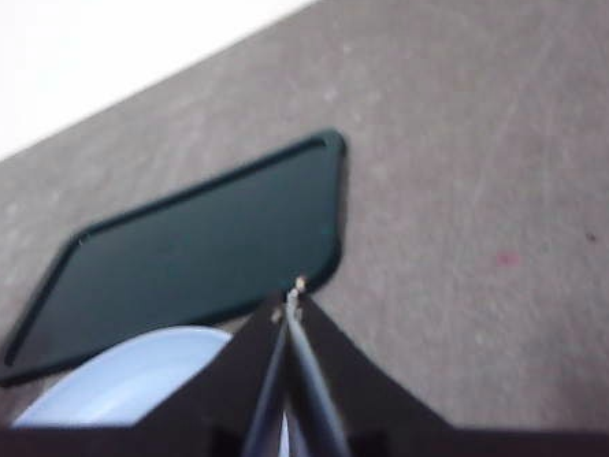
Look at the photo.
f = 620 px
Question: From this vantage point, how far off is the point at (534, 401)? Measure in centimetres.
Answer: 23.8

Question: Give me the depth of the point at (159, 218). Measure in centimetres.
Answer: 49.6

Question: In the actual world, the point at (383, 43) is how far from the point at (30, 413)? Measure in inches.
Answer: 15.9

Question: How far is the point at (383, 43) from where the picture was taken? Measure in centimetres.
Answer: 54.9

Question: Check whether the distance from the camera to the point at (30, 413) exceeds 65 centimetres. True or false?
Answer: False.

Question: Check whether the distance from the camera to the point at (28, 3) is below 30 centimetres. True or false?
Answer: False.

